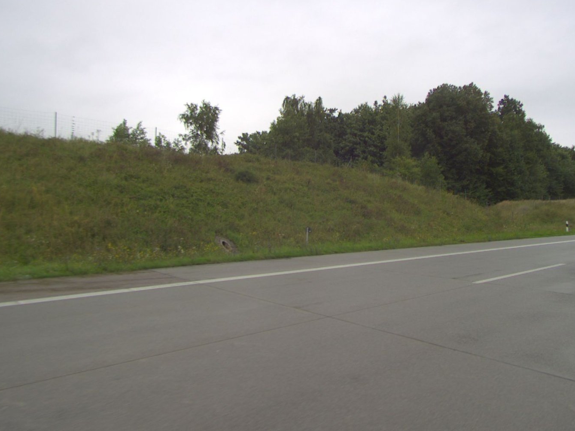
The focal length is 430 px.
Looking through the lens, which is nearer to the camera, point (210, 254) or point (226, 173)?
point (210, 254)

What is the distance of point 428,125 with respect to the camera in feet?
208

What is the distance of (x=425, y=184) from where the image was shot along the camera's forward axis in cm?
3953

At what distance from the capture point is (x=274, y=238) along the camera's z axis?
19.5 m

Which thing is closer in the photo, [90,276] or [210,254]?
[90,276]

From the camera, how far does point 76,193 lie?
17230 millimetres

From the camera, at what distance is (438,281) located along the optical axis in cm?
926

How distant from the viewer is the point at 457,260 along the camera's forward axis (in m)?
13.7

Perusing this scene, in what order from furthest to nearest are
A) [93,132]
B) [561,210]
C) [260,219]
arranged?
[561,210] → [93,132] → [260,219]

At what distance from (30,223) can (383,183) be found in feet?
87.7

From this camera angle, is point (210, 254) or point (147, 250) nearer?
point (147, 250)

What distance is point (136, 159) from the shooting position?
73.3 feet

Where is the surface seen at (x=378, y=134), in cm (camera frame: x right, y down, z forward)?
(1494, -1286, 6991)

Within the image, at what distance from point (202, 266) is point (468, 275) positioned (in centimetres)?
680

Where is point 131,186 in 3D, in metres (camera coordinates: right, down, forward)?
(-6.90, -1.22, 18.80)

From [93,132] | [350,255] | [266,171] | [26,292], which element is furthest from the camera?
[266,171]

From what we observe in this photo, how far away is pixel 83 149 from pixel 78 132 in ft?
5.46

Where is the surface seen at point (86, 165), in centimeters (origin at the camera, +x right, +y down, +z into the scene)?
(-934, -225, 1979)

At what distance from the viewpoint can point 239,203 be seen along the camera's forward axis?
21.8 metres

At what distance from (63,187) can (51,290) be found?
35.2 ft

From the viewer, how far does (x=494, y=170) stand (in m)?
66.3

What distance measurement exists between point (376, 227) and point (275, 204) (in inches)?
249

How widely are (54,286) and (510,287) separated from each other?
9057 millimetres
